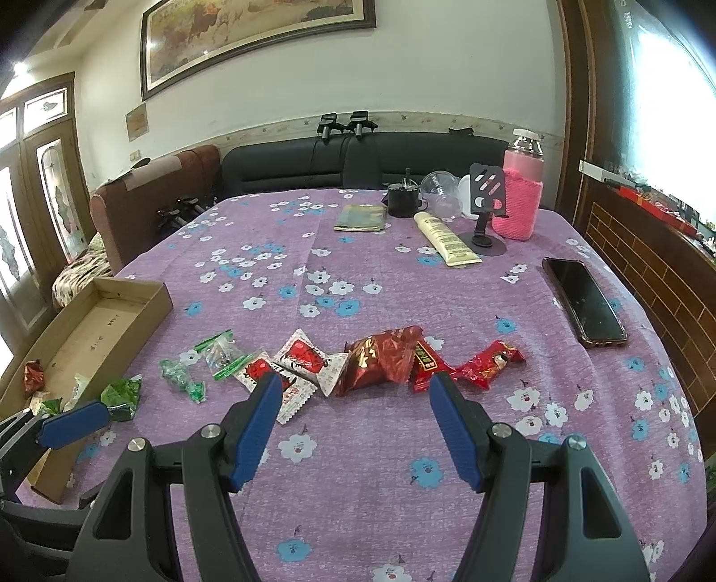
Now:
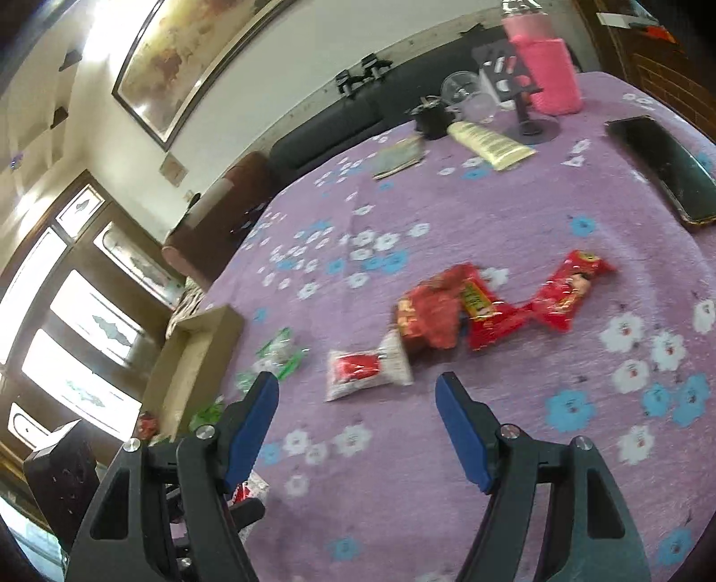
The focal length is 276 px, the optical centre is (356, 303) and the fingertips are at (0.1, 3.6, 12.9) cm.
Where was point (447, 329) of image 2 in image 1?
[402, 370]
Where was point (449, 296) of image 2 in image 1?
[407, 347]
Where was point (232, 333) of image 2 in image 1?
[159, 315]
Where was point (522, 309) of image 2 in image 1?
[455, 370]
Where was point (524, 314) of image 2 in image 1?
[456, 374]
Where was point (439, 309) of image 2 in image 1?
[398, 354]
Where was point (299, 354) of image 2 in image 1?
[242, 359]
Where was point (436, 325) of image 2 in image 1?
[394, 365]
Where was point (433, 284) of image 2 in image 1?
[396, 334]
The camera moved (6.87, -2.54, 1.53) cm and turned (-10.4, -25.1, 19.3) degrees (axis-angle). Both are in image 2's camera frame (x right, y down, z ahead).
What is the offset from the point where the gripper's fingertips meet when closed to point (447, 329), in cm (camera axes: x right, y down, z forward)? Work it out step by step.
In image 1: (402, 370)
Lens distortion: small
Without the rotation = (402, 370) rotated by (10.4, 25.1, -19.3) degrees = (557, 282)
Shift in x = 557 - 447 = 110 px
Pixels from centre = 557 - 356 = 201 px
Depth = (focal length × move right - pixels from centre × move ahead) / shift = (276 × 6.87 - 201 × 1.53) / 110 = (1896.12 - 307.53) / 110 = 1588.59 / 110 = 14.4 cm
Right of the camera ≈ 5.0 cm
Down from the camera ≈ 1.4 cm
Offset = (right, down, depth) - fingertips = (5.0, 1.4, 14.4) - (0.1, 3.6, 12.9) = (4.9, -2.2, 1.5) cm
Between the fingers? no
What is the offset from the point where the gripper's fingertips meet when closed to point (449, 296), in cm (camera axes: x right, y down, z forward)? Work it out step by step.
In image 1: (407, 347)
Lens distortion: small
Without the rotation = (407, 347) rotated by (10.4, 25.1, -19.3) degrees = (556, 254)
Shift in x = 556 - 449 = 107 px
Pixels from centre = 556 - 356 = 200 px
Depth = (focal length × move right - pixels from centre × move ahead) / shift = (276 × 6.87 - 200 × 1.53) / 107 = (1896.12 - 306) / 107 = 1590.12 / 107 = 14.9 cm
Right of the camera ≈ 5.2 cm
Down from the camera ≈ -0.4 cm
Offset = (right, down, depth) - fingertips = (5.2, -0.4, 14.9) - (0.1, 3.6, 12.9) = (5.1, -4.0, 2.0) cm
Between the fingers? no
